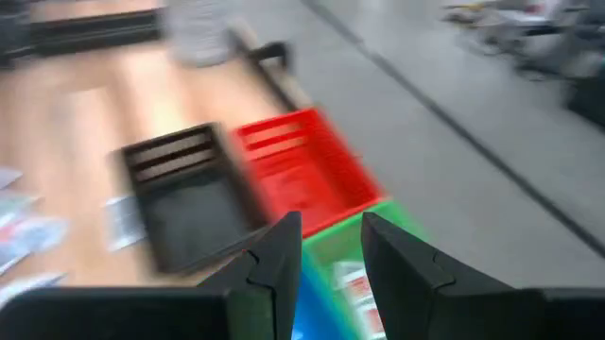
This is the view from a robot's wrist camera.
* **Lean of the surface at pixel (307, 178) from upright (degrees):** 88°
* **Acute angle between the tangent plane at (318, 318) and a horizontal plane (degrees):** 78°
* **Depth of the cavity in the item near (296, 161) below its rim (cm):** 5.6 centimeters
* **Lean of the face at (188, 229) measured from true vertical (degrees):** 89°
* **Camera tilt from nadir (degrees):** 38°
